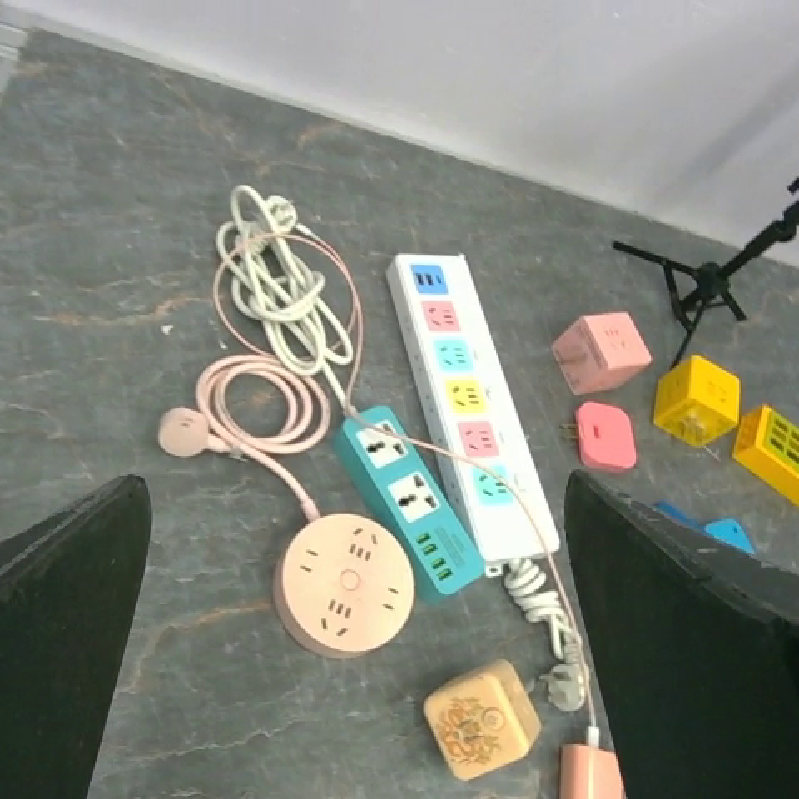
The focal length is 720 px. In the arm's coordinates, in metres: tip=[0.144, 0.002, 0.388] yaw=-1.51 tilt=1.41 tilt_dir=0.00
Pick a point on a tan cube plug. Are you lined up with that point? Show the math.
Tan cube plug: at (483, 716)
Where the gripper would land if lowered vertically: (162, 711)
Offset right in the picture ≈ 0.197 m
Offset up in the picture ≈ -0.005 m
Picture right, in the arm's axes = (cos(yaw), sin(yaw)) = (cos(-1.51), sin(-1.51)) = (0.061, -0.998)
Picture up, in the arm's axes = (-sin(yaw), cos(yaw)) = (0.998, 0.061)
Move = offset right * picture right + offset up * picture up = 0.197 * (0.061, -0.998) + (-0.005) * (0.998, 0.061) = (0.007, -0.197) m
Goal = tip + move = (0.144, 0.002) + (0.007, -0.197) = (0.151, -0.195) m
Length of the move = sqrt(0.007^2 + (-0.197)^2) = 0.197 m
Lined up (within 0.02 m)? 0.197 >= 0.02, so no
